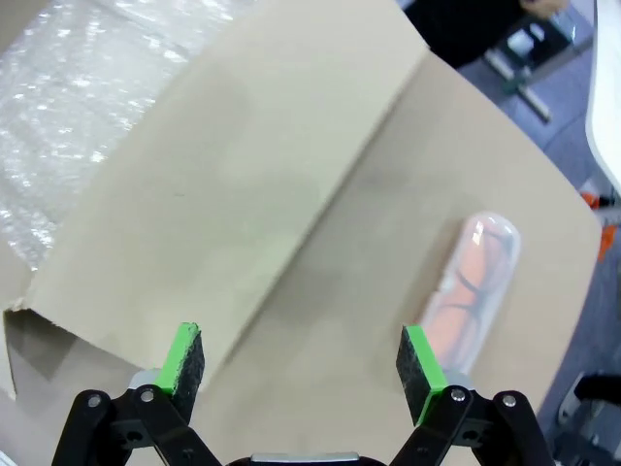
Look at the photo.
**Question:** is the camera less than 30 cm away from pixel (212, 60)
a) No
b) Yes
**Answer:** b) Yes

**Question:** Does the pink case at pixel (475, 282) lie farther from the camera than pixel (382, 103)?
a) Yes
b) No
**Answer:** a) Yes

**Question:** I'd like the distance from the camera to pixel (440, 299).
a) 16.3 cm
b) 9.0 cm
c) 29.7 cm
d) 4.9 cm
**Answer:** c) 29.7 cm

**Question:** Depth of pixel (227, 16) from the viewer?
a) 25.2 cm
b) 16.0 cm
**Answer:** a) 25.2 cm

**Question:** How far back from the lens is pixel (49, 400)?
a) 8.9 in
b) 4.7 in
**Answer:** a) 8.9 in

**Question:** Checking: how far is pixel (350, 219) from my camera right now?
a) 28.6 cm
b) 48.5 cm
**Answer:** a) 28.6 cm

